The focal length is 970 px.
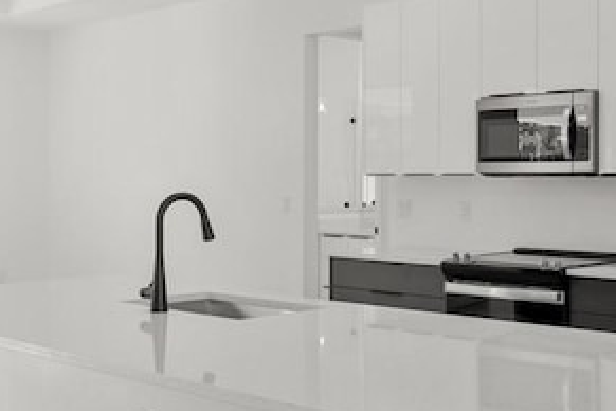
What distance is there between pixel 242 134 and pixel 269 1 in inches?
36.3

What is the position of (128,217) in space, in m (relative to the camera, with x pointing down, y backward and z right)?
(0.08, -7.87, -1.40)

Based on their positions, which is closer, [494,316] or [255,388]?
[255,388]

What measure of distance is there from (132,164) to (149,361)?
567cm

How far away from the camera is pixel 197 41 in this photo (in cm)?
704

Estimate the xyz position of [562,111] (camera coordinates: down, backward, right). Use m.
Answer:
(-0.44, -4.40, 1.18)

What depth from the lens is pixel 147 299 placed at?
3.25 meters

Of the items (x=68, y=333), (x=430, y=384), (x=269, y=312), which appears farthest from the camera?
(x=269, y=312)

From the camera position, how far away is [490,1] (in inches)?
187

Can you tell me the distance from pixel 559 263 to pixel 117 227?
14.9 ft

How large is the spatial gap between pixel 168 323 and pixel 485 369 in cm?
107

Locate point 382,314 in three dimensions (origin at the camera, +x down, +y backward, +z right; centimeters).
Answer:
(31, -282, 22)

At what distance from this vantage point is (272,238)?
6376 millimetres

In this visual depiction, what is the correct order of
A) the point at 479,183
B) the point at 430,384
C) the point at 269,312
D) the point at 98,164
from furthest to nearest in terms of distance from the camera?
the point at 98,164 → the point at 479,183 → the point at 269,312 → the point at 430,384

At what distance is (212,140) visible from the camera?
22.6 ft

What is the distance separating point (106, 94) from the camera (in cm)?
813

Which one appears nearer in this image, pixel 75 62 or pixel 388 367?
pixel 388 367

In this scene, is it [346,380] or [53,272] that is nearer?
[346,380]

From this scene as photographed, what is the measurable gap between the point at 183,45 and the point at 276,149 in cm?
136

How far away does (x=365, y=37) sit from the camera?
5.47 meters

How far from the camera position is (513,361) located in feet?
6.88

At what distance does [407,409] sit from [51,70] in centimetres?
782

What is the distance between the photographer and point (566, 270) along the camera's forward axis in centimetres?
417
